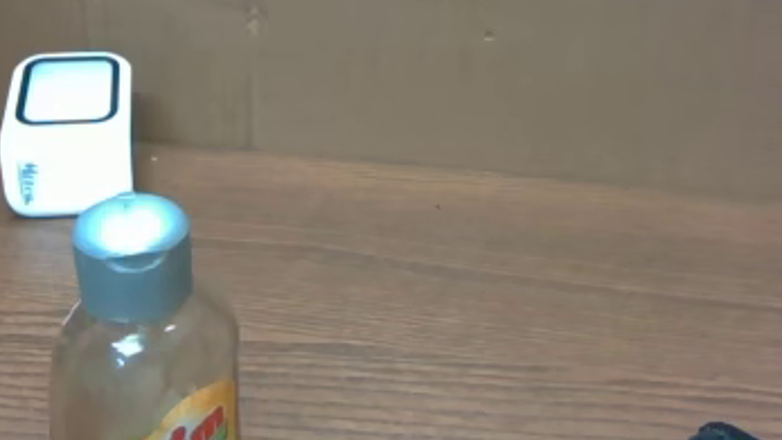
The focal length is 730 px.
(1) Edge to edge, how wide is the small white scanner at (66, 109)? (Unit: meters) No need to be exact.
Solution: approximately 0.09m
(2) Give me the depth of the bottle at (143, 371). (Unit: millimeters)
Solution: approximately 197mm
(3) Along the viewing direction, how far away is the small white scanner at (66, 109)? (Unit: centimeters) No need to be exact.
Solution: approximately 53cm
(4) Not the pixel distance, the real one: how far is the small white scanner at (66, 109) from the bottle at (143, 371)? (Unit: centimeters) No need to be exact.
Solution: approximately 38cm
